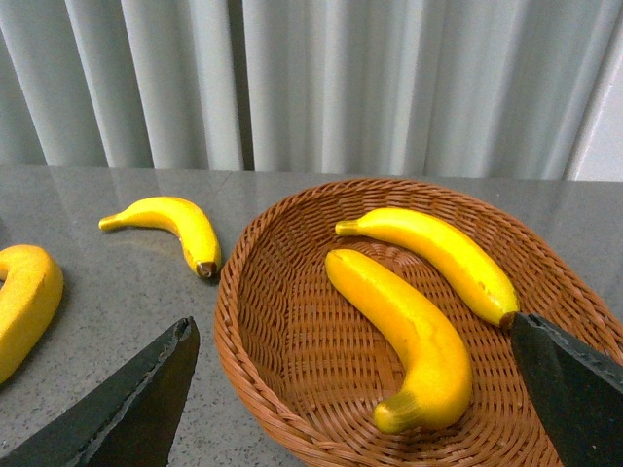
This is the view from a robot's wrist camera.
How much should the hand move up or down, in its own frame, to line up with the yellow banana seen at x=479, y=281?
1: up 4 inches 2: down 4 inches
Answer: 2
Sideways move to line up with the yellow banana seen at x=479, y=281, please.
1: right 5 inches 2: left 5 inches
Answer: 1
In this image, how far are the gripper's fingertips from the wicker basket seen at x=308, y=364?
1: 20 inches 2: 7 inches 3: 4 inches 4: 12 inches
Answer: 2
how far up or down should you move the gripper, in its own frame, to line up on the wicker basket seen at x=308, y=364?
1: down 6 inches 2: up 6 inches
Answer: 1
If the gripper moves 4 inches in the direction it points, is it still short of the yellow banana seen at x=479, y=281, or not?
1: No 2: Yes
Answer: 2
